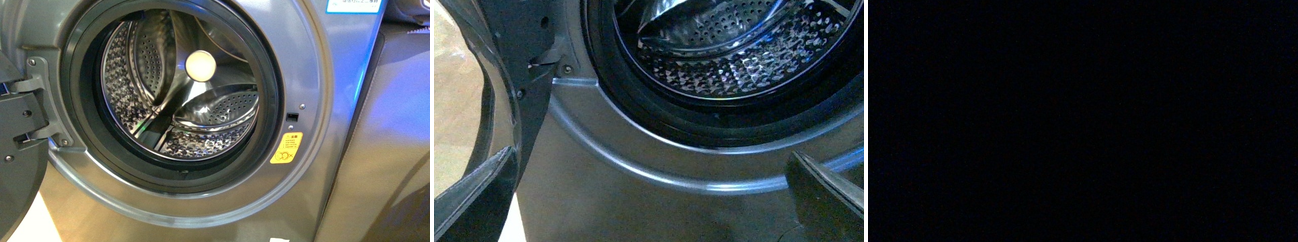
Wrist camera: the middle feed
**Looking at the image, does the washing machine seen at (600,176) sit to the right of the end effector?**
no

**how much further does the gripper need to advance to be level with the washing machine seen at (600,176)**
0.294 m

